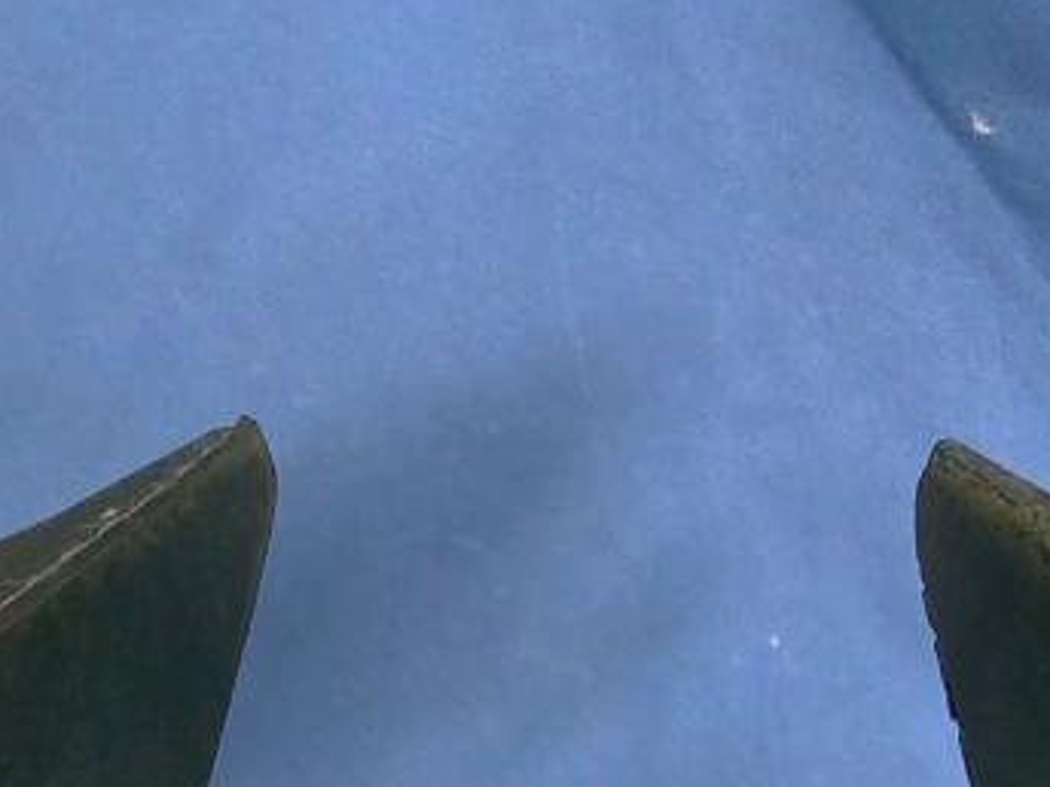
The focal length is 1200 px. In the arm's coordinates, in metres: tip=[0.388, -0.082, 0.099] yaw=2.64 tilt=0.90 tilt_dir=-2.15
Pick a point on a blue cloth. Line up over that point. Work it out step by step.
Blue cloth: at (633, 59)
Where the gripper would land: (555, 428)
Error right in the picture ≈ 0.015 m
Error up in the picture ≈ 0.072 m
Picture right, in the arm's axes = (cos(yaw), sin(yaw)) = (cos(2.64), sin(2.64)) = (-0.877, 0.481)
Picture up, in the arm's axes = (-sin(yaw), cos(yaw)) = (-0.481, -0.877)
Move = error right × picture right + error up × picture up = 0.015 × (-0.877, 0.481) + 0.072 × (-0.481, -0.877) = (-0.048, -0.056) m
Goal = tip + move = (0.388, -0.082) + (-0.048, -0.056) = (0.340, -0.138) m
Length of the move = √((-0.048)² + (-0.056)²) = 0.074 m
Lined up already (within 0.02 m)? 0.074 ≥ 0.02, so no
